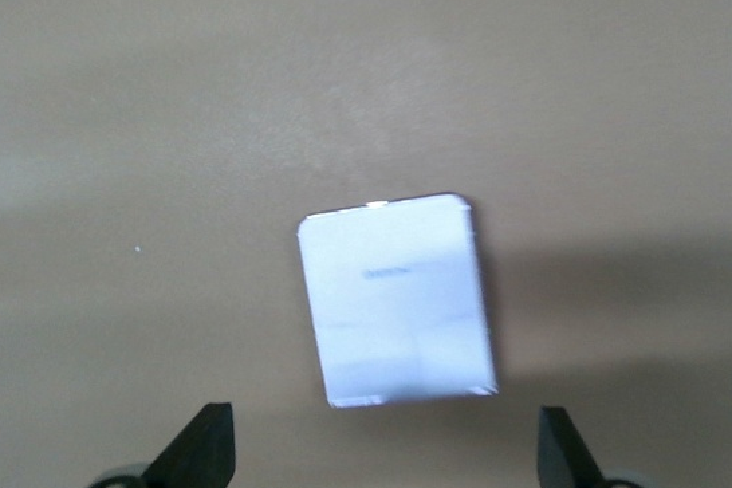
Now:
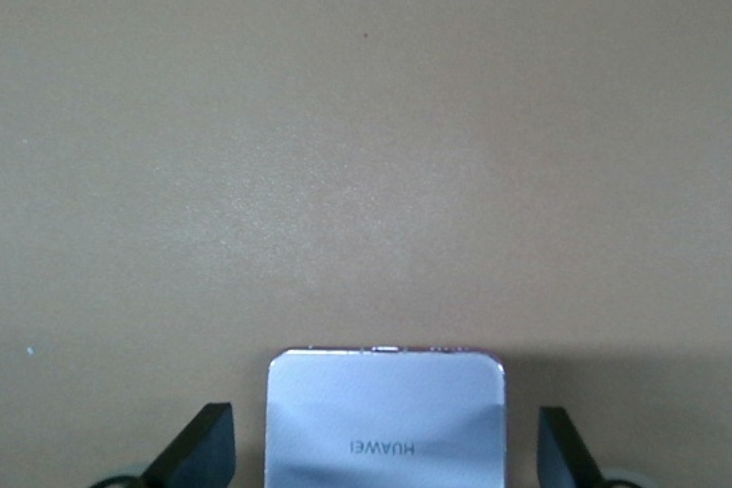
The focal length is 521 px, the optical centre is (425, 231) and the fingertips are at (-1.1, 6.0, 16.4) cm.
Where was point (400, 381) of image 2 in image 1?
[390, 224]
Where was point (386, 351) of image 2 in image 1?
[378, 205]
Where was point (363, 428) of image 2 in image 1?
[370, 261]
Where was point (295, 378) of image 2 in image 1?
[317, 235]
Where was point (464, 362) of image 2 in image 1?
[435, 203]
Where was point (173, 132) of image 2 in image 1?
[194, 70]
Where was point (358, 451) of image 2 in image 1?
[370, 278]
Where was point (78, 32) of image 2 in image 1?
[106, 5]
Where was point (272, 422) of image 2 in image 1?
[308, 268]
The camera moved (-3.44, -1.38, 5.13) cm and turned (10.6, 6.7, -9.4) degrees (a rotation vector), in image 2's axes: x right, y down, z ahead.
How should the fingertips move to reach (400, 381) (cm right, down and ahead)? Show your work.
In image 1: (390, 224)
Lens distortion: small
Without the rotation = (390, 224) rotated by (-10.6, -6.7, 9.4) degrees = (321, 311)
Shift in x = 321 - 400 = -79 px
Pixels from centre = 321 - 425 = -104 px
Depth = (focal length · move right - pixels from centre · move ahead) / shift = (521 · (-3.44) - (-104) · 5.13) / (-79) = (-1792.24 - (-533.52)) / (-79) = -1258.72 / (-79) = 15.9 cm
Right of the camera = (x - centre x) · depth / focal length = (400 - 425) · 15.9 / 521 = -0.8 cm
Down from the camera = (y - centre y) · depth / focal length = (381 - 231) · 15.9 / 521 = 4.6 cm
Offset = (right, down, depth) - fingertips = (-0.8, 4.6, 15.9) - (-1.1, 6.0, 16.4) = (0.3, -1.4, -0.5) cm
Would closing now pinch that exact spot? maybe
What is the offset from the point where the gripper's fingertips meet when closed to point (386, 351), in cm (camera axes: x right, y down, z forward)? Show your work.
In image 1: (378, 205)
Lens distortion: small
Without the rotation = (378, 205) rotated by (-10.6, -6.7, 9.4) degrees = (312, 289)
Shift in x = 312 - 386 = -74 px
Pixels from centre = 312 - 425 = -113 px
Depth = (focal length · move right - pixels from centre · move ahead) / shift = (521 · (-3.44) - (-113) · 5.13) / (-74) = (-1792.24 - (-579.69)) / (-74) = -1212.55 / (-74) = 16.4 cm
Right of the camera = (x - centre x) · depth / focal length = (386 - 425) · 16.4 / 521 = -1.2 cm
Down from the camera = (y - centre y) · depth / focal length = (351 - 231) · 16.4 / 521 = 3.8 cm
Offset = (right, down, depth) - fingertips = (-1.2, 3.8, 16.4) - (-1.1, 6.0, 16.4) = (-0.1, -2.2, 0.0) cm
Would closing now pinch that exact spot? no
